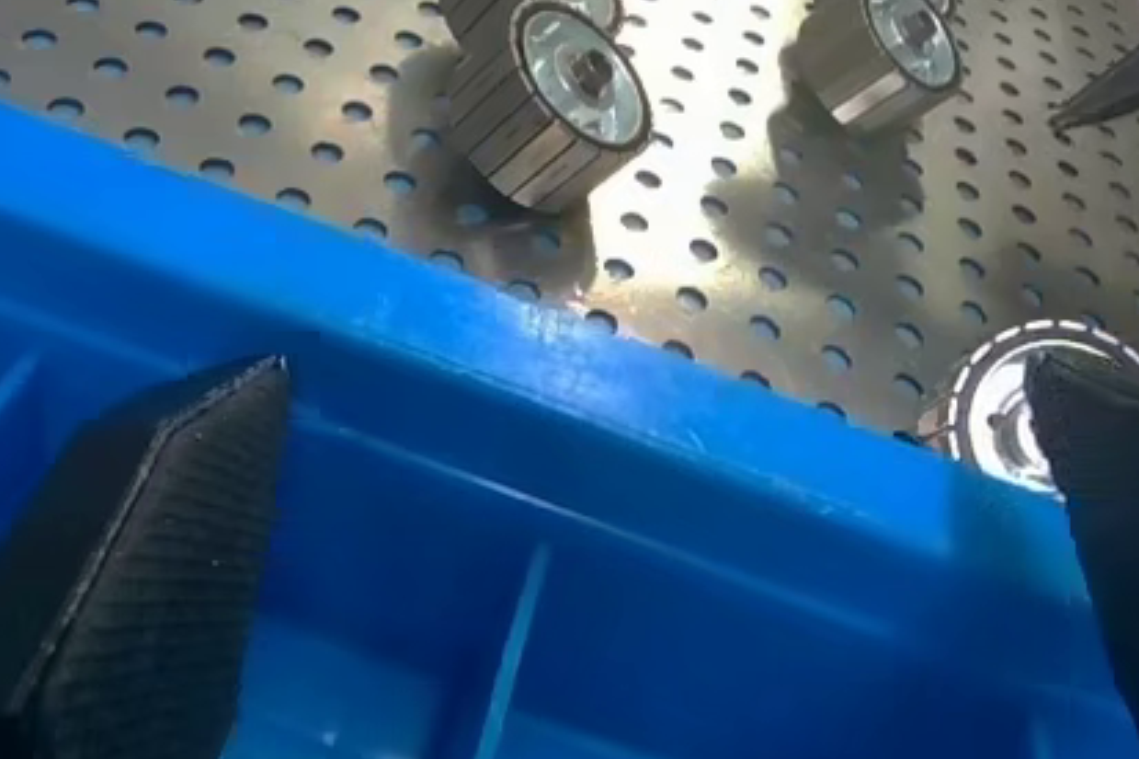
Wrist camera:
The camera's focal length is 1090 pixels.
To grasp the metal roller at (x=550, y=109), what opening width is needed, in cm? 3.9 centimetres
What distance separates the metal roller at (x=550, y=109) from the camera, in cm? 20.1 centimetres
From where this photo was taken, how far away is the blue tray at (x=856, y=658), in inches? 4.4 inches
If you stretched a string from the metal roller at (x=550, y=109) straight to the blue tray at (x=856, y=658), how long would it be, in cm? 12.0 centimetres
